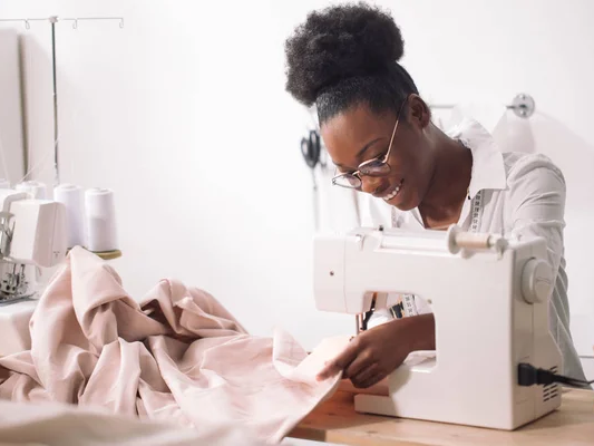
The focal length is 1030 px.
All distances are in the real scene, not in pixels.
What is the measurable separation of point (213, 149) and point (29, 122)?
105 centimetres

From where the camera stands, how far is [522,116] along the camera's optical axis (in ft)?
12.8

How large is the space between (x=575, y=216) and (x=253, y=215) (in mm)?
1426

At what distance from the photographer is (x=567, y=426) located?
5.83 feet

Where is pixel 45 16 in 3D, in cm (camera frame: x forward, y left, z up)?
(495, 121, 99)

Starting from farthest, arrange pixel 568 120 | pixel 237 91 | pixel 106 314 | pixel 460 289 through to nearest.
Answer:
1. pixel 237 91
2. pixel 568 120
3. pixel 106 314
4. pixel 460 289

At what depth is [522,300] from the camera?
1.77 meters

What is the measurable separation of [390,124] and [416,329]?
0.47 meters

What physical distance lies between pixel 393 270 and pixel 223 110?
2812 millimetres

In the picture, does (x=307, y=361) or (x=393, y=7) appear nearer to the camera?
(x=307, y=361)

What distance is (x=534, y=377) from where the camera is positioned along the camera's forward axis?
1779mm

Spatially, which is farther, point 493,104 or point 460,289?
point 493,104

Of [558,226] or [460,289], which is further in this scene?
[558,226]

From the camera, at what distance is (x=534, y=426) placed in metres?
1.79

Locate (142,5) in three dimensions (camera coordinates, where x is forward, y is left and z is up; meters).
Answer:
(4.67, 0.70, 0.99)

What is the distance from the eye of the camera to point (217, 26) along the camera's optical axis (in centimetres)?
452

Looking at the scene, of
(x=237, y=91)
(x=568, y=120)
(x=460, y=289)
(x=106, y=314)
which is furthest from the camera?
(x=237, y=91)

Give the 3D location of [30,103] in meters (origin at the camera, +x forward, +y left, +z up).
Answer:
(5.05, 1.30, 0.58)

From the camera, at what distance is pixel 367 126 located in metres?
2.11

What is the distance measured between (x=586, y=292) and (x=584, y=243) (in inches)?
7.4

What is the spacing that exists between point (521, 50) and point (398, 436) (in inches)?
96.5

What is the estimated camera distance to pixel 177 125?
15.4 feet

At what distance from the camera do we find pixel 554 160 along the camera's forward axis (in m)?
3.88
